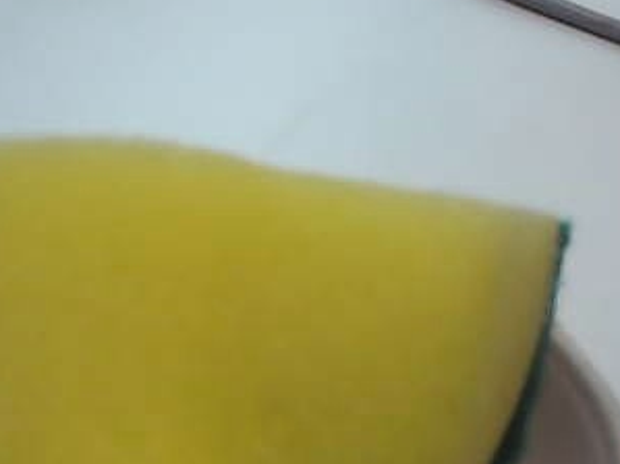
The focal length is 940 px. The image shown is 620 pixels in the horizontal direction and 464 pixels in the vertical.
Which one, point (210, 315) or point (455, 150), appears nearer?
point (210, 315)

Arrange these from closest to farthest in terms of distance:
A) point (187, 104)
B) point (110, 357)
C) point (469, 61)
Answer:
point (110, 357) < point (187, 104) < point (469, 61)

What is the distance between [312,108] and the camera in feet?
1.043

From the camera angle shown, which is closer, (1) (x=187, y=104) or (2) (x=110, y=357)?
(2) (x=110, y=357)

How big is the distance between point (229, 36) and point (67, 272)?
0.792ft

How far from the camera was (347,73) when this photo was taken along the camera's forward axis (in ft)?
1.086

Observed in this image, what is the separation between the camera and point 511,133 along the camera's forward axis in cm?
33.4

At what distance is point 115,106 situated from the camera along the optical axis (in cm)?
29.9

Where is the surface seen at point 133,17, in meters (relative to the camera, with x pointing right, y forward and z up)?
(-0.058, 0.321, 0.071)

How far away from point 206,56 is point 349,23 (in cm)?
5.7

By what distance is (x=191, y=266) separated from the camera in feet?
0.317

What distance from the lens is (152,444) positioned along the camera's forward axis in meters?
0.085

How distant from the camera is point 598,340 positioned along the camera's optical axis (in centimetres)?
29.2

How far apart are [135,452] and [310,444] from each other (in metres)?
0.016

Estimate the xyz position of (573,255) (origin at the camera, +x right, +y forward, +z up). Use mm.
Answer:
(87, 310, -8)

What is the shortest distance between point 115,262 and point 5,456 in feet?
0.072

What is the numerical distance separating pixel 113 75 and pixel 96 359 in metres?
0.228

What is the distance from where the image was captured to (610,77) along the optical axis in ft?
1.191

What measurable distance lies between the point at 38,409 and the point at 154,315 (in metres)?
0.014

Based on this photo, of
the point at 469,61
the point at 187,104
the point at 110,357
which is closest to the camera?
the point at 110,357

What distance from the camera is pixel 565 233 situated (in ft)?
1.017

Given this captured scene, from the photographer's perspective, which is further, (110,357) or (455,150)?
(455,150)

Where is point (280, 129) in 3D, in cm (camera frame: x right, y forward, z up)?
(-0.9, 31.0, 3.3)
